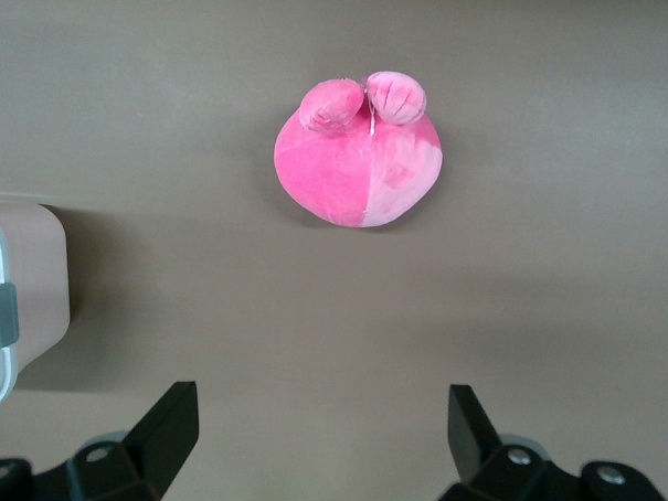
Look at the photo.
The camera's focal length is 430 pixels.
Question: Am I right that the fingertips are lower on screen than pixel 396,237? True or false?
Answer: true

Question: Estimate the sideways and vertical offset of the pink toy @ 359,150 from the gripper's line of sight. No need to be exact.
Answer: right 2 cm; up 12 cm

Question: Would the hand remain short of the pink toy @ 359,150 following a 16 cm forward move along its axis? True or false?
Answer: true

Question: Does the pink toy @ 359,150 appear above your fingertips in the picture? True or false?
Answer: true

